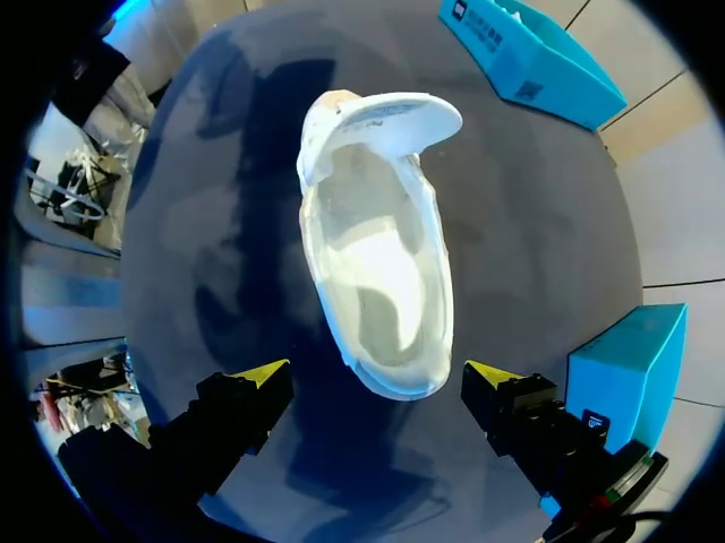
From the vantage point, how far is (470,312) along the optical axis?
237 mm

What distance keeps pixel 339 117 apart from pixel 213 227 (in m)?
0.232

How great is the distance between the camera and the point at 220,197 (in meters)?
0.225

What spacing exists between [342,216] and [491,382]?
0.528 ft

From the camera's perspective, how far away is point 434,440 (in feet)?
0.732

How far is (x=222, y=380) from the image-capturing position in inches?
2.77

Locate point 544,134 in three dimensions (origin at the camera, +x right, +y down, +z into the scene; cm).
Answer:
(27.8, -24.2, 27.3)

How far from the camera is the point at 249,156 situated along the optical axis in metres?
0.231

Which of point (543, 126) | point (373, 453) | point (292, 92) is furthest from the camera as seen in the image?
point (543, 126)

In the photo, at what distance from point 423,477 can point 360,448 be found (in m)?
0.097

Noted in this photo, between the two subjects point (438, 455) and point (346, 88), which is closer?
point (438, 455)

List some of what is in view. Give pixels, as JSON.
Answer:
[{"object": "shoe", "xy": [374, 260]}]

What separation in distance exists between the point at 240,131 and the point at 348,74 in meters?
0.175

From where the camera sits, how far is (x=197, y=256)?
21.8cm

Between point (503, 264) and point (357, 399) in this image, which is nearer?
point (357, 399)

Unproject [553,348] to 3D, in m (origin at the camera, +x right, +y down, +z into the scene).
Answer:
(0.231, 0.094, 0.243)

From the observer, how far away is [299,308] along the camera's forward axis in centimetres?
22.4

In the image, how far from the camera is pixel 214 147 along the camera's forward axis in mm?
229
